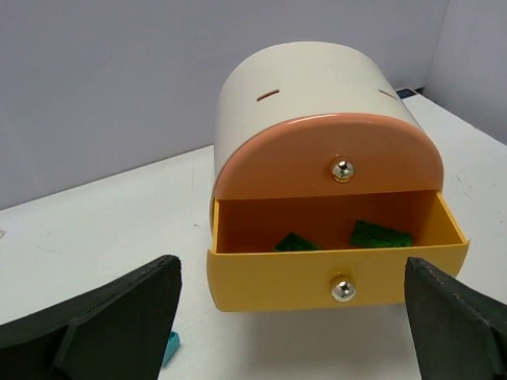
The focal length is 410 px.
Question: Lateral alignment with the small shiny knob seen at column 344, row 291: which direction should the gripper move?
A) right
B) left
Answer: A

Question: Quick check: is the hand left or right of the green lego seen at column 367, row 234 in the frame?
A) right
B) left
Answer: B

